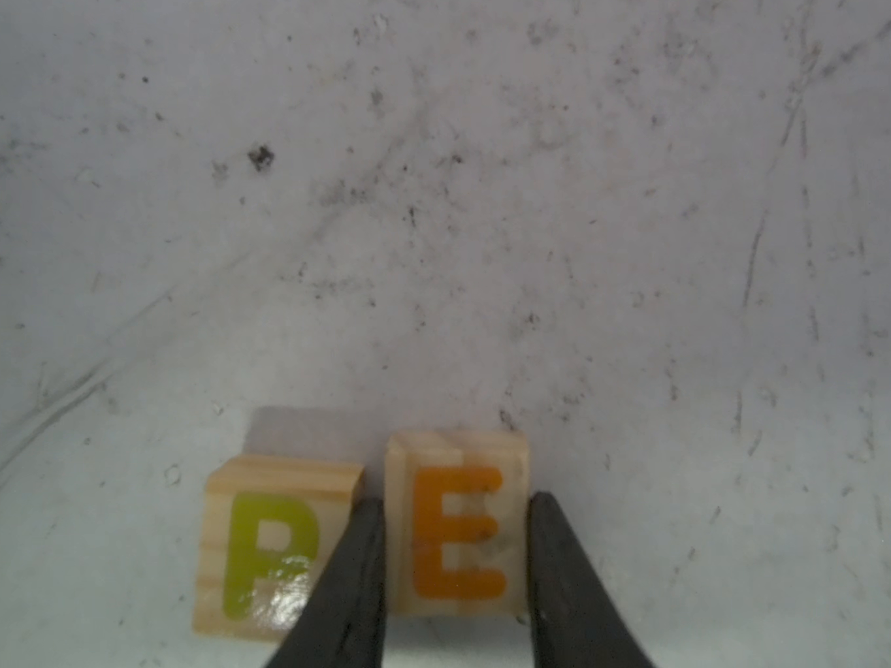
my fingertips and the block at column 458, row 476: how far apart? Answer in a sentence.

Distance from the claw tips to the block at column 458, row 476 is estimated at 0.6in.

